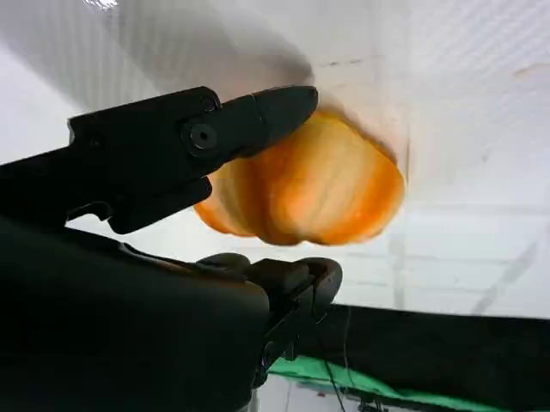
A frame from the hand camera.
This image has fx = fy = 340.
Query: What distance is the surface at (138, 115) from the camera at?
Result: Approximately 7.2 cm
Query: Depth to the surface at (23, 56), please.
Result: Approximately 14.5 cm
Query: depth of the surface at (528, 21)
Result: Approximately 9.5 cm
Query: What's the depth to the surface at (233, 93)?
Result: Approximately 14.1 cm
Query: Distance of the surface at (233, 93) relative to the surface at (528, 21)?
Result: Approximately 10.1 cm
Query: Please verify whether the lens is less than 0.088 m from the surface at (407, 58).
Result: Nope
